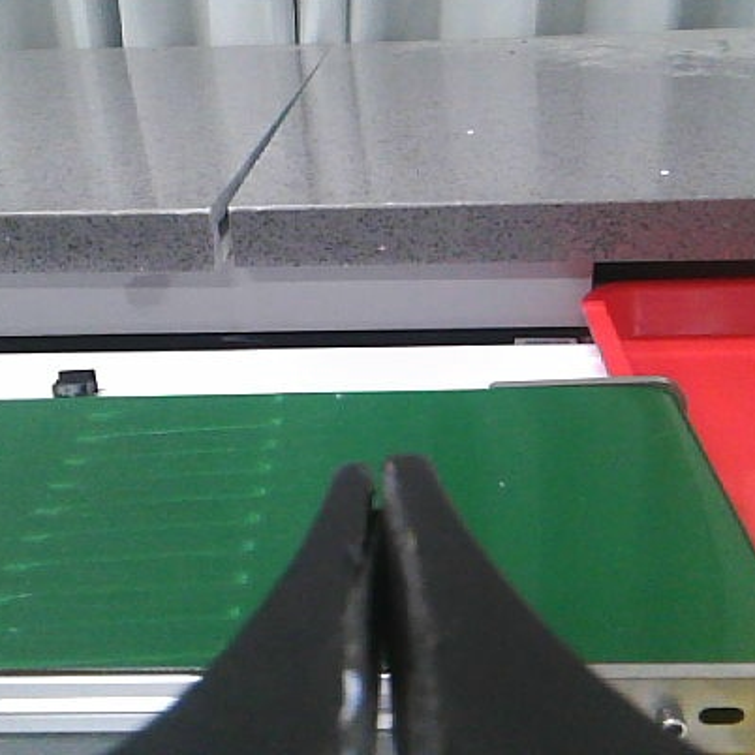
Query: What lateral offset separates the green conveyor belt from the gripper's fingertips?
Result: left: 4.1 inches
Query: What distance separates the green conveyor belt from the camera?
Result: ~12.3 inches
